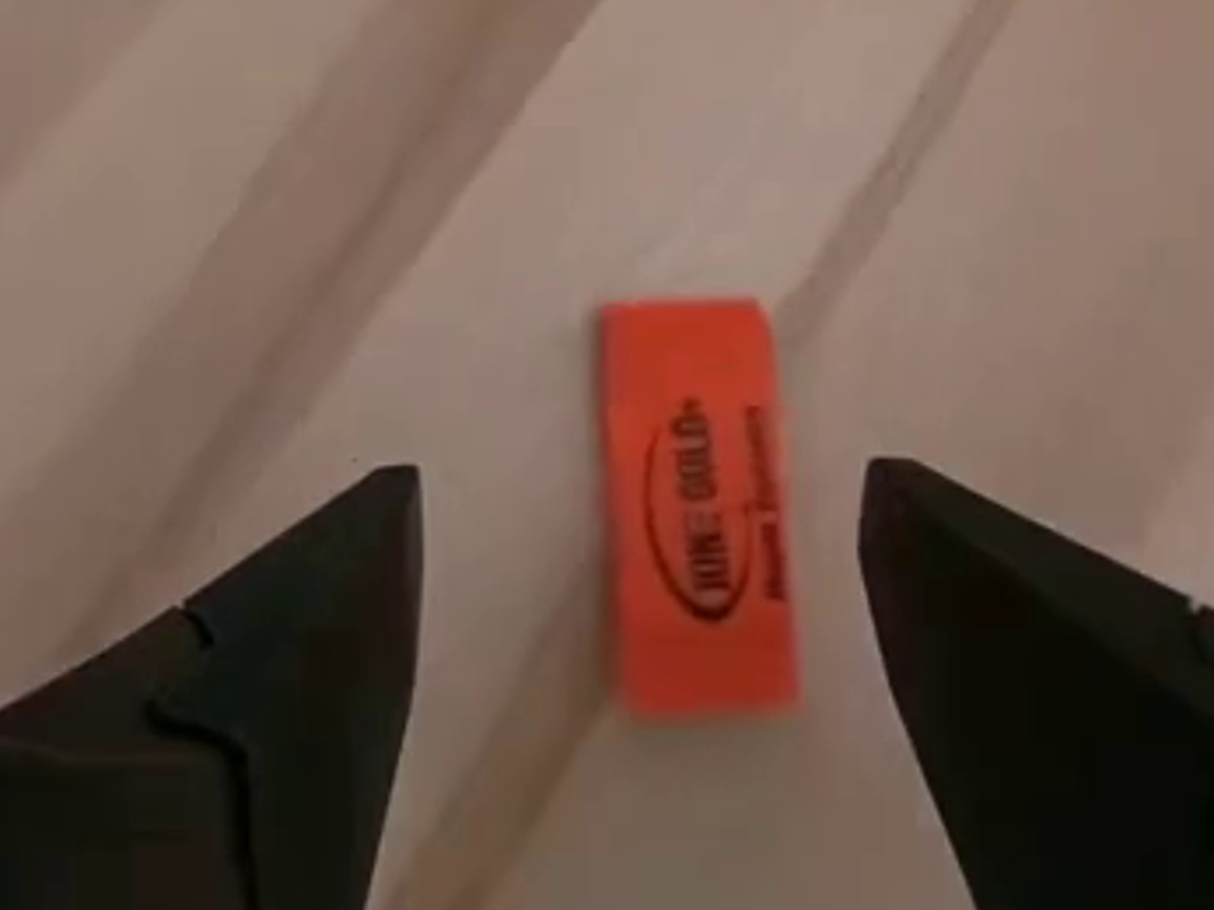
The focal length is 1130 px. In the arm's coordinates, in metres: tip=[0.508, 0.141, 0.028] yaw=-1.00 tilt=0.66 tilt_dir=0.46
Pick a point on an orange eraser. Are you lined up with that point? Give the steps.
Orange eraser: pixel (690, 509)
Going straight down, the gripper lands at: (606, 529)
Error right in the image ≈ 0.010 m
Error up in the image ≈ 0.003 m
Image right, in the arm's axes = (cos(yaw), sin(yaw)) = (cos(-1.00), sin(-1.00)) = (0.540, -0.841)
Image up, in the arm's axes = (-sin(yaw), cos(yaw)) = (0.841, 0.540)
Move = error right * image right + error up * image up = 0.010 * (0.540, -0.841) + 0.003 * (0.841, 0.540) = (0.008, -0.007) m
New position = tip + move = (0.508, 0.141) + (0.008, -0.007) = (0.516, 0.134) m
Length of the move = sqrt(0.008^2 + (-0.007)^2) = 0.011 m
Lined up (within 0.02 m)? 0.011 < 0.02, so yes
